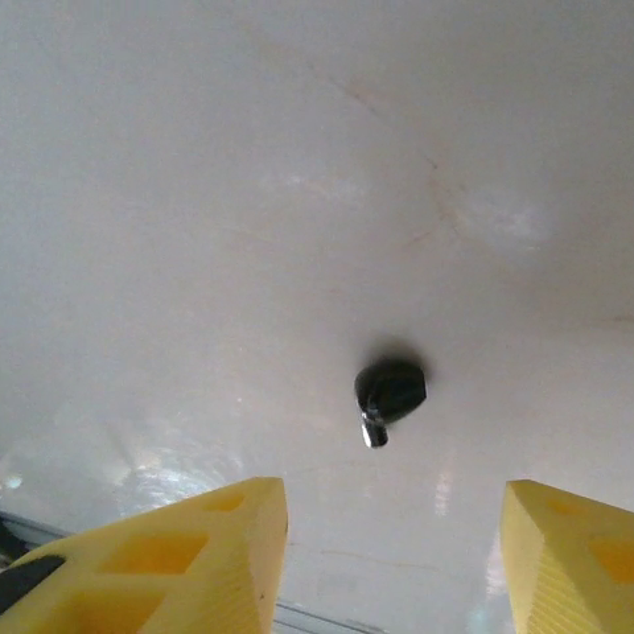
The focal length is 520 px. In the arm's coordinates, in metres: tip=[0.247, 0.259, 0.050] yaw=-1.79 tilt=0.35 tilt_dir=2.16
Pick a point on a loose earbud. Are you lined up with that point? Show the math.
Loose earbud: pixel (390, 394)
Going straight down, the gripper lands at: (428, 379)
Offset right in the image ≈ -0.008 m
Offset up in the image ≈ -0.003 m
Image right, in the arm's axes = (cos(yaw), sin(yaw)) = (cos(-1.79), sin(-1.79)) = (-0.217, -0.976)
Image up, in the arm's axes = (-sin(yaw), cos(yaw)) = (0.976, -0.217)
Move = offset right * image right + offset up * image up = -0.008 * (-0.217, -0.976) + (-0.003) * (0.976, -0.217) = (-0.001, 0.008) m
Target = tip + move = (0.247, 0.259) + (-0.001, 0.008) = (0.246, 0.267) m
Distance to move = sqrt((-0.001)^2 + 0.008^2) = 0.008 m
Lined up (within 0.02 m)? 0.008 < 0.02, so yes
